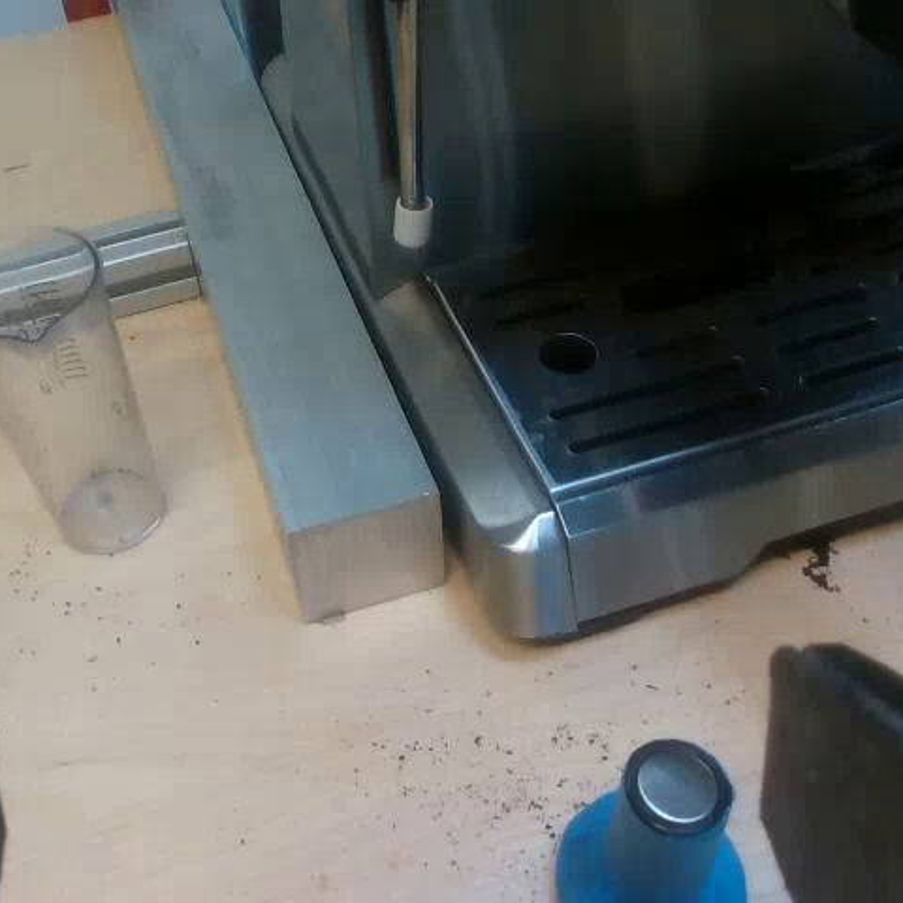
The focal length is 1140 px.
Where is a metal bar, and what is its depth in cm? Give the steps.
Location: (286, 358)
Opposite edges: (215, 313), (341, 274)
Apparent span = sqrt((341 - 215)^2 + (313 - 274)^2) = 132 px
Real span: about 5.0 cm
Distance from the camera = focal length * real span / apparent span = 1140 * 5.0 / 132 = 43.2 cm
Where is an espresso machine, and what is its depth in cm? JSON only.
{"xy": [700, 377], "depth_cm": 37.3}
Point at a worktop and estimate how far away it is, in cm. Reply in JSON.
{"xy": [192, 753], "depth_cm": 36.7}
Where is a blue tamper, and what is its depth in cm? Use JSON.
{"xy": [657, 838], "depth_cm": 26.7}
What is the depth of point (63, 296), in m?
0.374
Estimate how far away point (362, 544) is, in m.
0.368
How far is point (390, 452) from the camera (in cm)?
37.1
